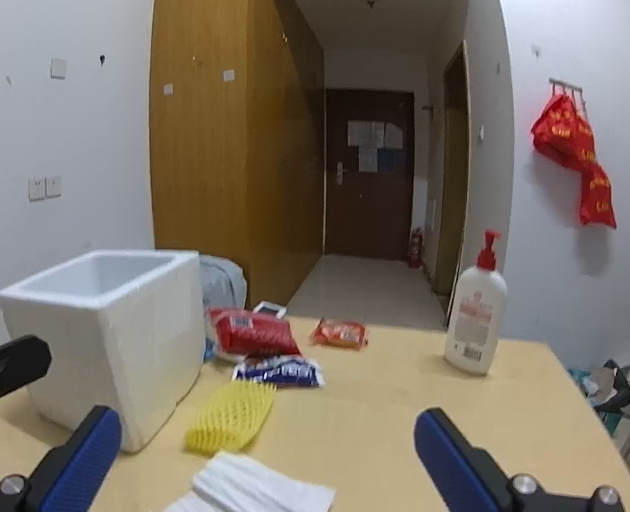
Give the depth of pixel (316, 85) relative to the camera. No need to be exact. Roughly 11 feet from the viewpoint.
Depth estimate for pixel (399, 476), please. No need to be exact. About 1 foot.
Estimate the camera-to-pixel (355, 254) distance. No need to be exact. 14 feet or so.
